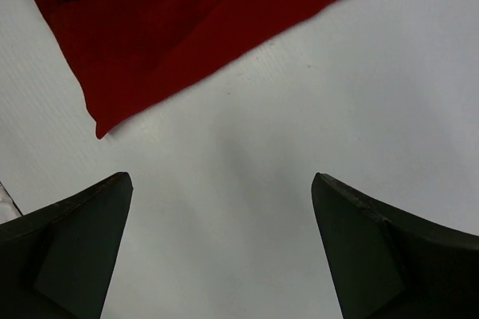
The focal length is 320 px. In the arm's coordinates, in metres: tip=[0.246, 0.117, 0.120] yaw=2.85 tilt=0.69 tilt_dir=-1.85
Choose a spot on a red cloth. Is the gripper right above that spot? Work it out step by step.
Red cloth: at (145, 18)
Going straight down, the gripper lands at: (223, 137)
Gap right in the picture ≈ -0.061 m
Gap up in the picture ≈ 0.096 m
Picture right, in the arm's axes = (cos(yaw), sin(yaw)) = (cos(2.85), sin(2.85)) = (-0.958, 0.287)
Picture up, in the arm's axes = (-sin(yaw), cos(yaw)) = (-0.287, -0.958)
Move = gap right * picture right + gap up * picture up = -0.061 * (-0.958, 0.287) + 0.096 * (-0.287, -0.958) = (0.031, -0.109) m
Goal = tip + move = (0.246, 0.117) + (0.031, -0.109) = (0.277, 0.008) m
Length of the move = sqrt(0.031^2 + (-0.109)^2) = 0.113 m
Lined up (within 0.02 m)? 0.113 >= 0.02, so no
